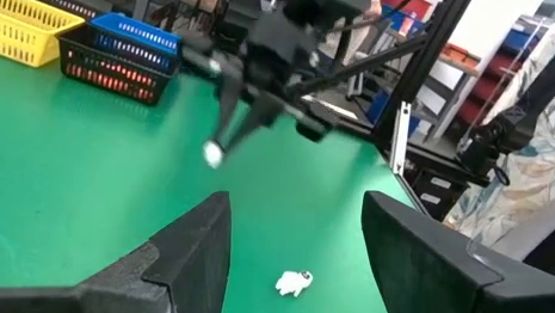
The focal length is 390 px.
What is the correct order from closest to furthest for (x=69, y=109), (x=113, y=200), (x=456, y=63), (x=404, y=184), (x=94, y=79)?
(x=113, y=200), (x=69, y=109), (x=94, y=79), (x=404, y=184), (x=456, y=63)

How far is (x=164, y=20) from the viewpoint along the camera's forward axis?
266.5cm

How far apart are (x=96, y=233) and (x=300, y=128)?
0.220 m

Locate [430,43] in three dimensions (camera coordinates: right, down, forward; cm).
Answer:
(28.5, -21.1, 72.6)

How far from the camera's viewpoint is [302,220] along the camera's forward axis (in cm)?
45.9

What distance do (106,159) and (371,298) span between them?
0.305 m

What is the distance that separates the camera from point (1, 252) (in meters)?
0.256

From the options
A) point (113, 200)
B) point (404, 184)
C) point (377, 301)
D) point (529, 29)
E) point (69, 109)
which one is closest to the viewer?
point (113, 200)

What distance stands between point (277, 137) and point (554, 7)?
423.2cm

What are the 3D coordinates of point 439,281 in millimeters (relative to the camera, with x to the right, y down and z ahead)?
(29, 22, 70)

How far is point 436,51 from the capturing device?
2.393 ft

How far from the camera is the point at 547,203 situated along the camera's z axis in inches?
69.91

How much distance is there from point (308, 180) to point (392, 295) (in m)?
0.466

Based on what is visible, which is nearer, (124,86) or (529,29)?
(124,86)

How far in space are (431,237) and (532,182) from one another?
220.1cm

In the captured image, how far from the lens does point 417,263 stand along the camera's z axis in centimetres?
7.7

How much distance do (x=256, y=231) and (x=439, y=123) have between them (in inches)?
135.25

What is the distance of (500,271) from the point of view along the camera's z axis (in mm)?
65

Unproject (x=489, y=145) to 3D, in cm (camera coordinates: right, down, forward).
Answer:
(44.6, -2.4, 82.8)

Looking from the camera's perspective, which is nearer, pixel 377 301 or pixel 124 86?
pixel 377 301

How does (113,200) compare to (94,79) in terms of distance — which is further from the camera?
(94,79)

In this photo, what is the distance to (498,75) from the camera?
3.640 m

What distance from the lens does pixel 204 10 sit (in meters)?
1.840
